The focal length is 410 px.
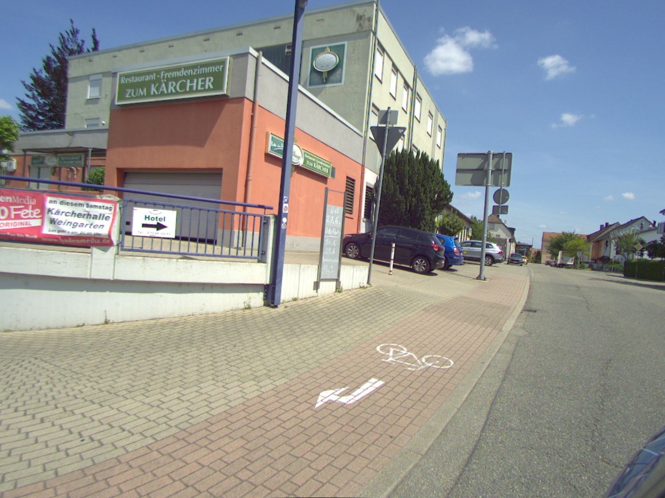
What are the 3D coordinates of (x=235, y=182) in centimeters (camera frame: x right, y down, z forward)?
(-263, -173, 1112)

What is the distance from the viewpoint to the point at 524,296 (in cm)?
1182

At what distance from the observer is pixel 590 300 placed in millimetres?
12141

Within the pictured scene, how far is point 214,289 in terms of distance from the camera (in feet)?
21.8

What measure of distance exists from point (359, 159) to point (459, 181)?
464cm

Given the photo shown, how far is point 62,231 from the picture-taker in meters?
5.71

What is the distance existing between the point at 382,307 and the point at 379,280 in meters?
2.83

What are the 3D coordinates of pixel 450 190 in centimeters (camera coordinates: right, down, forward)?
(563, -268, 1975)

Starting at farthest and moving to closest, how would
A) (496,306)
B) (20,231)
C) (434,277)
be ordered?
1. (434,277)
2. (496,306)
3. (20,231)

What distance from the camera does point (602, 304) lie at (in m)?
11.3

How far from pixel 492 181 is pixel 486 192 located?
534 mm

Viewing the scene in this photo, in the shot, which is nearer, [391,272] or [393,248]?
[391,272]

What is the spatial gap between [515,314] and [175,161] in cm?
987

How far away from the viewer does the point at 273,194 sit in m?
12.6

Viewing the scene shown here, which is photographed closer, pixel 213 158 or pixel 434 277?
pixel 213 158

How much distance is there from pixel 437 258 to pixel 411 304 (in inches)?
257

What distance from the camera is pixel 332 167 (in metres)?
16.3

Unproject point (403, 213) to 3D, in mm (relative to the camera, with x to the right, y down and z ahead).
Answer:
(3355, -1617, 19446)

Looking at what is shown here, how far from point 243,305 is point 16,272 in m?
3.24

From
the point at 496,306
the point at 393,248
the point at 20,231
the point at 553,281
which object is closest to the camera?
the point at 20,231

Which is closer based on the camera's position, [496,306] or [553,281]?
[496,306]

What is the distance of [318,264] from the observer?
7942mm

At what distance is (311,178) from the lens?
14.8m
